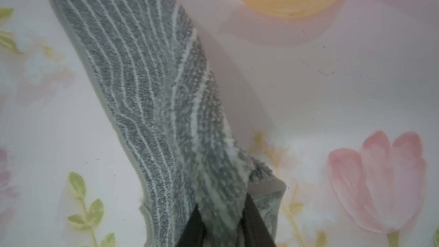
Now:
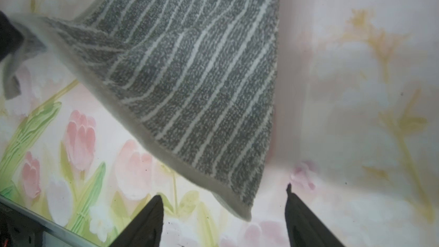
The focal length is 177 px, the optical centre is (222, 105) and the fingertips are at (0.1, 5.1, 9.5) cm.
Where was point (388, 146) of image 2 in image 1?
[286, 225]
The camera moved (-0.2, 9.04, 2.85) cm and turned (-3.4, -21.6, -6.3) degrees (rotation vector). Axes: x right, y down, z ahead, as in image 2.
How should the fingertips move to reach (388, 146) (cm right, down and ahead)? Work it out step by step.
Same point in image 1: (286, 225)
Lens distortion: small
With the camera's turn undone = (286, 225) rotated by (3.4, 21.6, 6.3) degrees = (355, 246)
Shift in y = 246 - 146 = 100 px
Pixels from centre = 246 - 105 = 141 px
Depth = (focal length * move down - pixels from centre * move ahead) / shift = (177 * 9.04 - 141 * 2.85) / 100 = (1600.08 - 401.85) / 100 = 1198.23 / 100 = 12.0 cm
Right of the camera: about 11.3 cm
Down from the camera: about 2.6 cm
Offset = (right, down, depth) - fingertips = (11.3, 2.6, 12.0) - (0.1, 5.1, 9.5) = (11.2, -2.5, 2.5) cm
Between the fingers? no
